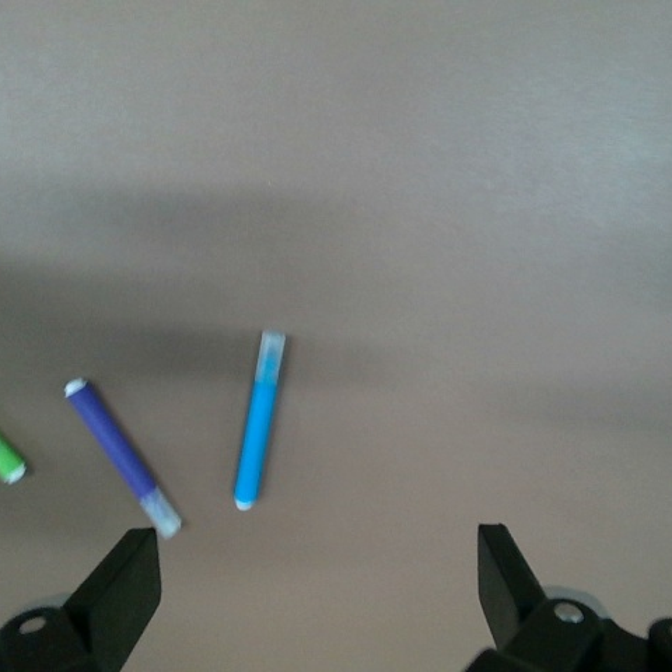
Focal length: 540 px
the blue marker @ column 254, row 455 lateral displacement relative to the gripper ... left 5.8 centimeters
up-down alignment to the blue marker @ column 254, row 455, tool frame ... down 4.7 centimeters
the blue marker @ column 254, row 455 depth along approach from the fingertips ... 21.2 centimeters
